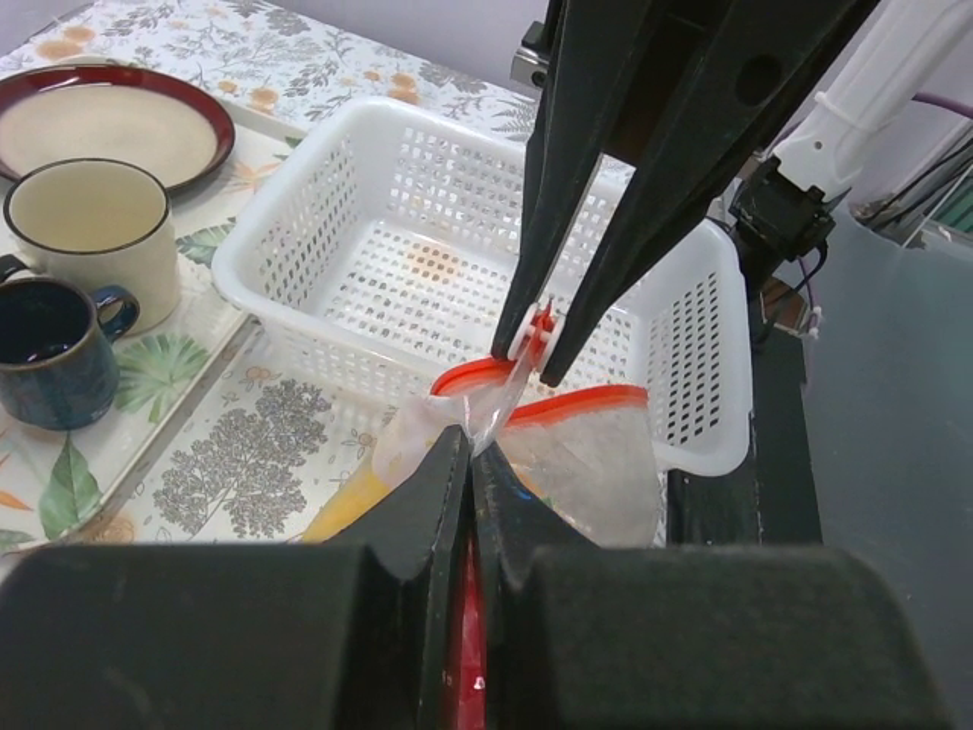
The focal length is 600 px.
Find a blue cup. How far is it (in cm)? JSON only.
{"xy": [58, 371], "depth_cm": 31.7}
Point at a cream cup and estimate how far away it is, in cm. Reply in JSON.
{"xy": [88, 221], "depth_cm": 37.9}
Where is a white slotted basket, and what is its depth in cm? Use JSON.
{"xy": [370, 257], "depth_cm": 53.2}
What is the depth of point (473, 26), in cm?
77.5
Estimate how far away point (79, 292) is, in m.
0.335
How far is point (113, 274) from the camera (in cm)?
36.1
